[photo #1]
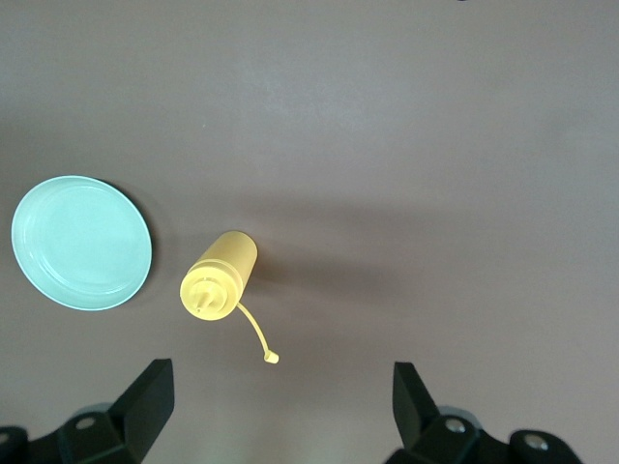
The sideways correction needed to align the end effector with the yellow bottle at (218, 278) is 85 mm to the left.
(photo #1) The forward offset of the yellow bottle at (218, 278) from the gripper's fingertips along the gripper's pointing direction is 229 mm.
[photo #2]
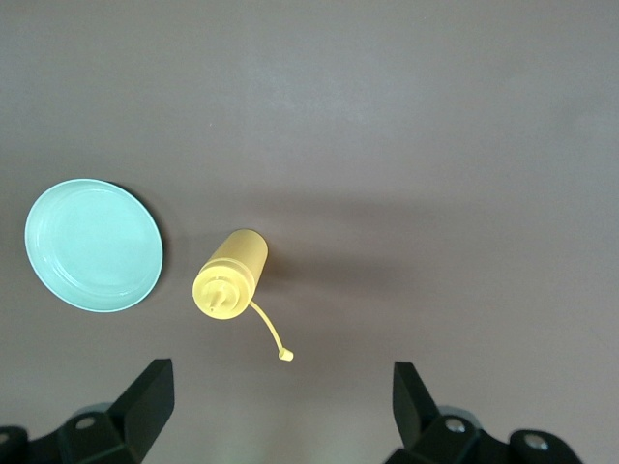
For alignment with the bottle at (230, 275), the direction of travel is left.
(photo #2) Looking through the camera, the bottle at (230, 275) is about 390 mm away.
